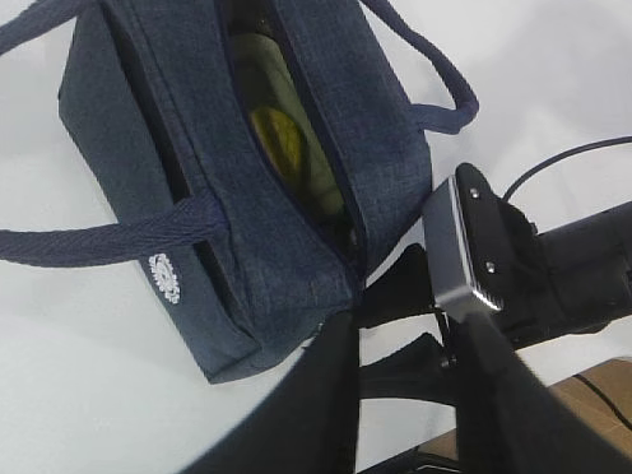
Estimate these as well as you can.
1. The lemon at pixel (282, 140): how far in front of the fingers, along the direction the hand points? I need it in mm.
248mm
2. Which horizontal and vertical shift centers the end effector on the lunch box at pixel (264, 69)? I need it in mm.
87mm left / 8mm up
3. Looking at the image, how far left or right of the fingertips is the lemon at pixel (282, 140)? I need it in mm.
71mm left
4. Where does the lunch bag at pixel (232, 150) sit laterally compared with the fingertips? I need it in mm.
74mm left
5. How much further along its pointing direction must the tool tip go to reach the level of the lunch box at pixel (264, 69)? I need it in mm.
291mm
